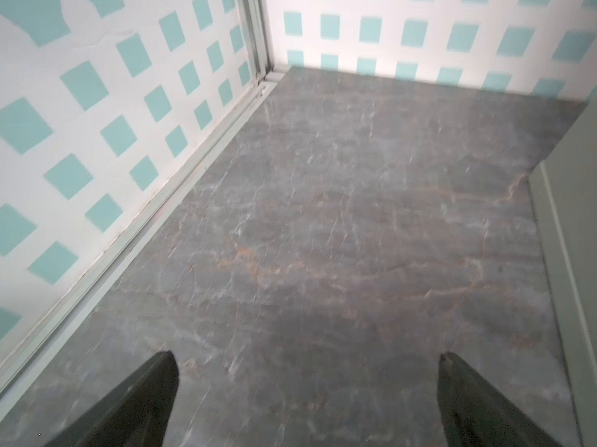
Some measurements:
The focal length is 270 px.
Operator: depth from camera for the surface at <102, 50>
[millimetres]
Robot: The camera is 246 millimetres from the surface at <102, 50>.
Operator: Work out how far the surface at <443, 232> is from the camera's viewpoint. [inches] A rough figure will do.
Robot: I'd estimate 9 inches.
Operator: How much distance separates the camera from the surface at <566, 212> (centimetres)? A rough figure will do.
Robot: I'd say 19 centimetres.
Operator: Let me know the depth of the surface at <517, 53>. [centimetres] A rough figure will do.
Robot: I'd say 32 centimetres.
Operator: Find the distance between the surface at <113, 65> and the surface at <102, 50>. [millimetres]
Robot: The distance is about 13 millimetres.
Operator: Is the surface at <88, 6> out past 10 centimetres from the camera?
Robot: Yes
